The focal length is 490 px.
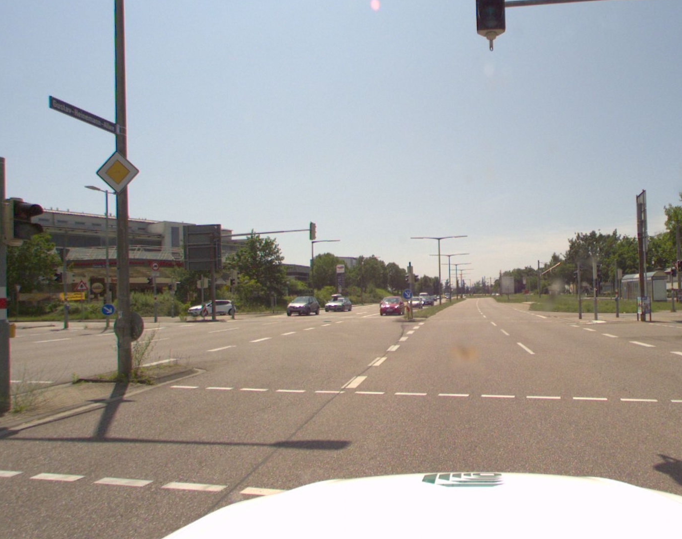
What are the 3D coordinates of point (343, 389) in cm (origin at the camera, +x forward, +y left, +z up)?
(825, -11, -198)

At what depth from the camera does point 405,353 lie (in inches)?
512

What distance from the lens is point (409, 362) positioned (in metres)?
11.0

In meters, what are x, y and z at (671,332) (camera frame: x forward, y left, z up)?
(15.75, -12.26, -2.31)

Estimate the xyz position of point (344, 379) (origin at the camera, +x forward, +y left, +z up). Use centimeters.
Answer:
(930, -15, -204)

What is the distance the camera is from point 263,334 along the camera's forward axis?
21.6 metres

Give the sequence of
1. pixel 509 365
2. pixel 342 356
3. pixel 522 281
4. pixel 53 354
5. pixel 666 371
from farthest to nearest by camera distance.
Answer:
pixel 522 281 → pixel 53 354 → pixel 342 356 → pixel 509 365 → pixel 666 371

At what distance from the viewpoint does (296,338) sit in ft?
62.5

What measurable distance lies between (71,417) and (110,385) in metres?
2.42

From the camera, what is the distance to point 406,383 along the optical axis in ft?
27.0

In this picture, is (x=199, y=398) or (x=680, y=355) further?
(x=680, y=355)

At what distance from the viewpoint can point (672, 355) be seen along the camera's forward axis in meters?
10.00

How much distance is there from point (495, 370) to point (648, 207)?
18.2 m

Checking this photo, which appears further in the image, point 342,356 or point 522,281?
point 522,281

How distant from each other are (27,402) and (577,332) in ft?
54.3

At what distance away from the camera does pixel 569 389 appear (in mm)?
6910

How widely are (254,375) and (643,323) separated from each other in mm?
19061

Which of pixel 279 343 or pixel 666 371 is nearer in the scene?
pixel 666 371

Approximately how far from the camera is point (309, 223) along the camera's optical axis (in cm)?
3462

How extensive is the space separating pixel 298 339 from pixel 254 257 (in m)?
44.2

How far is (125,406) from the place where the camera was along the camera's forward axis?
7900mm

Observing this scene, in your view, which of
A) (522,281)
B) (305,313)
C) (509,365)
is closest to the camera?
(509,365)

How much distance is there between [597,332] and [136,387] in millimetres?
15459
